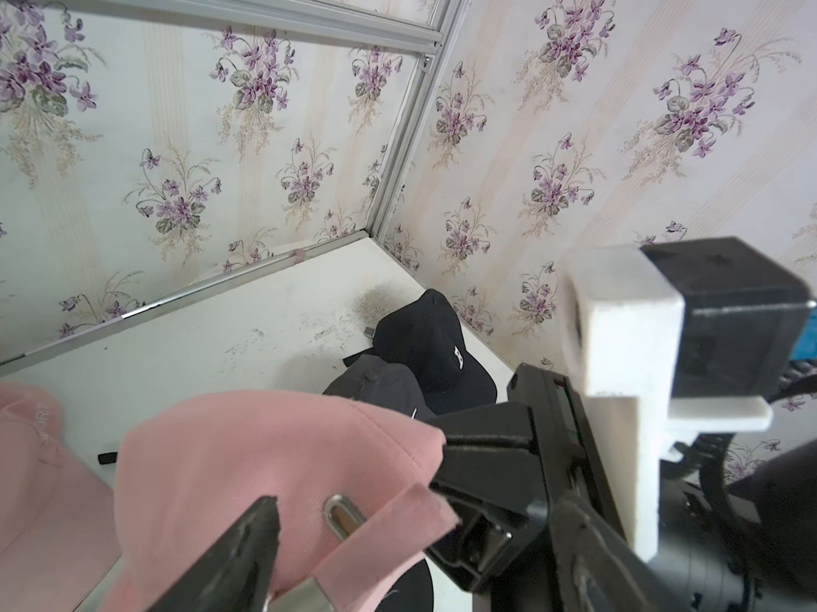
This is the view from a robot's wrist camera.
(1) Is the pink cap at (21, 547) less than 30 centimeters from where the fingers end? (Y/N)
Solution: N.
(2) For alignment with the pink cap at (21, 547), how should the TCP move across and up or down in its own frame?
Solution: Left by 33.9 centimeters, down by 21.7 centimeters.
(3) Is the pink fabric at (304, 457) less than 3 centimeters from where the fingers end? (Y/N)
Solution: N.
